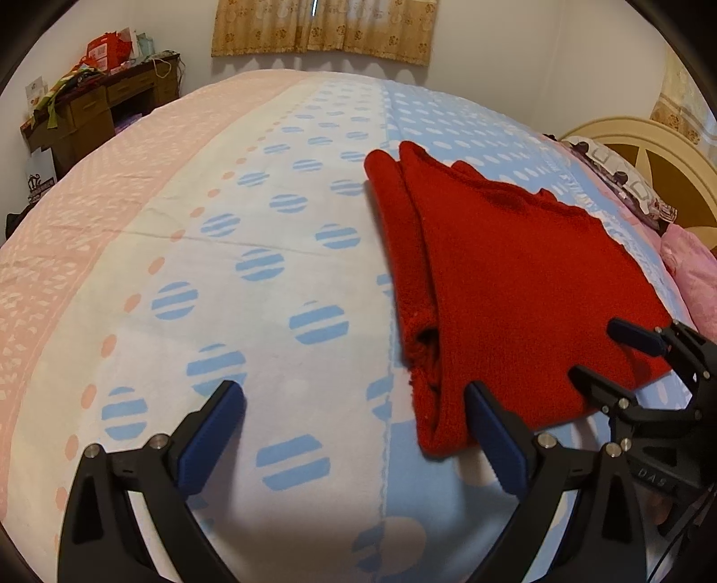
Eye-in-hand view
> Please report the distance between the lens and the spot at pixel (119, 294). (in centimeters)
12.8 centimeters from the camera.
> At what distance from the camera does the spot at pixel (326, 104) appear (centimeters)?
I'd estimate 40.2 centimeters.
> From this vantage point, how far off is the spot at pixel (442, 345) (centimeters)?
11.8 centimeters from the camera.
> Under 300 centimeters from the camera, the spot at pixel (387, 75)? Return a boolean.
True
